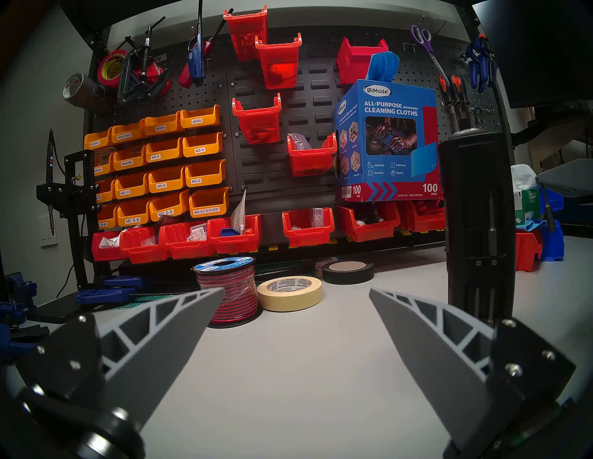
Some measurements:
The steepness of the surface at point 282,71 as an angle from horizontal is 2 degrees.
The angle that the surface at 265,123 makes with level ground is 33 degrees.
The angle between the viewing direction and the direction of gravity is 85 degrees.
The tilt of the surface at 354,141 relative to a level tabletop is 86 degrees.
